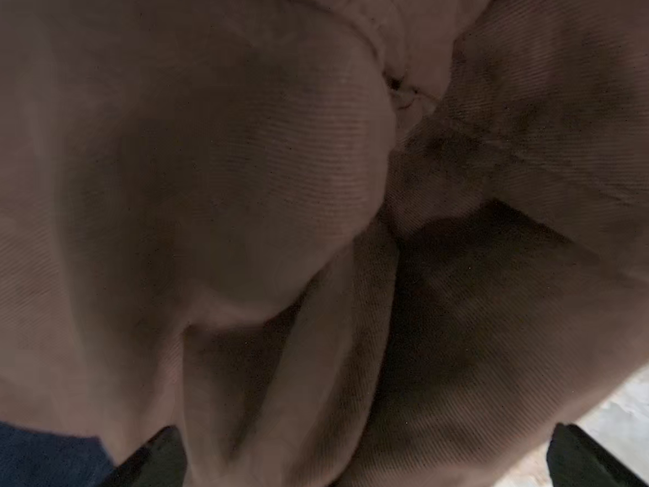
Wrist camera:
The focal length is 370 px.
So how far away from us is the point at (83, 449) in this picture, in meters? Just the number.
0.21

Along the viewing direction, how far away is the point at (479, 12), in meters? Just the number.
0.10

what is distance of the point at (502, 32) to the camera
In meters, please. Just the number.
0.10

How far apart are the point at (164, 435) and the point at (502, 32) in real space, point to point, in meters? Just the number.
0.14

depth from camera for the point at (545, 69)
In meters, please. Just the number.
0.10

